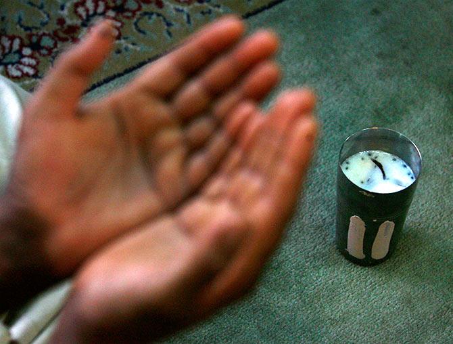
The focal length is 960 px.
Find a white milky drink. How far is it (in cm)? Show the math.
Pixel: (378, 171)
Edges: (341, 164), (414, 178)
Span in the image = sqrt((414 - 341)^2 + (178 - 164)^2) = 74 px
Real span: about 6.6 cm
Depth = focal length * real span / span in the image = 960 * 6.6 / 74 = 85.6 cm
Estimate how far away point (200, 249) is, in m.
0.557
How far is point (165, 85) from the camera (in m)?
0.645
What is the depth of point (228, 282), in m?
0.572
